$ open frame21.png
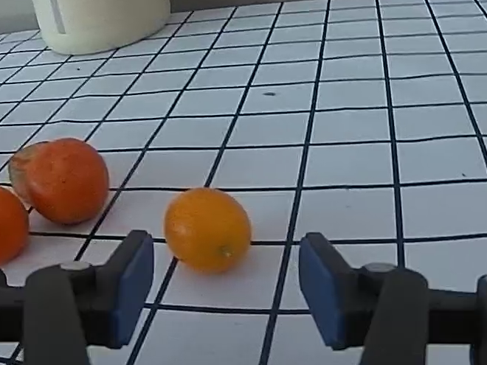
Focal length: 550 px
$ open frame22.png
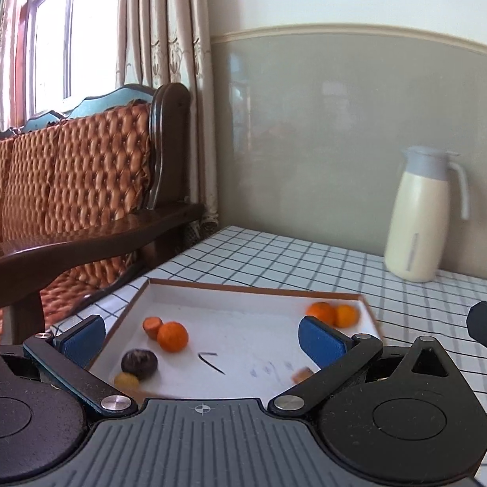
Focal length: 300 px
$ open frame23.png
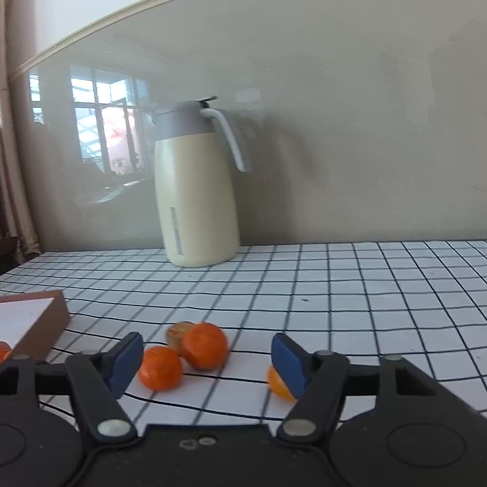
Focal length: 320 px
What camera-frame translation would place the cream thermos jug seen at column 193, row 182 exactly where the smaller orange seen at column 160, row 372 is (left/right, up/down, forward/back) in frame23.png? left by 14 mm / down by 215 mm / back by 234 mm
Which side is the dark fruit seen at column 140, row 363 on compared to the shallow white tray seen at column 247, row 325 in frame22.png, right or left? left
